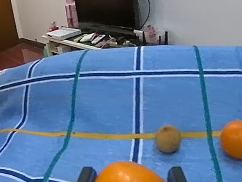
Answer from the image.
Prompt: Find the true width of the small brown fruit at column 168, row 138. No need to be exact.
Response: ~3 centimeters

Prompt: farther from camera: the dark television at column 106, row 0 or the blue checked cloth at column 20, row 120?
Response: the dark television

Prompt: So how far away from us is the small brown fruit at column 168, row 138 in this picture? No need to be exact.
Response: ~23 centimeters

